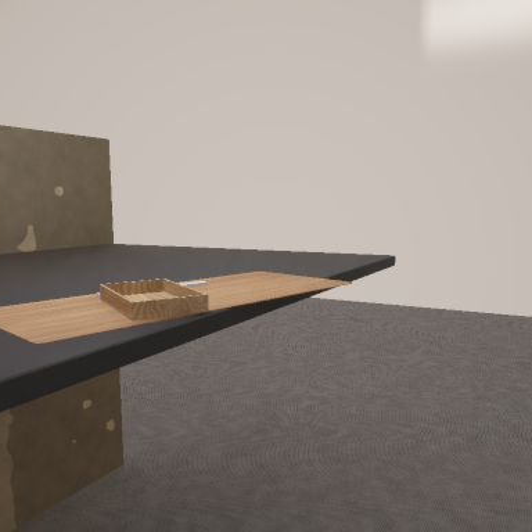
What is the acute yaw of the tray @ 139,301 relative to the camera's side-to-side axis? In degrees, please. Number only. 60
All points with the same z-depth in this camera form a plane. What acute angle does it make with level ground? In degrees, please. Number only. 83
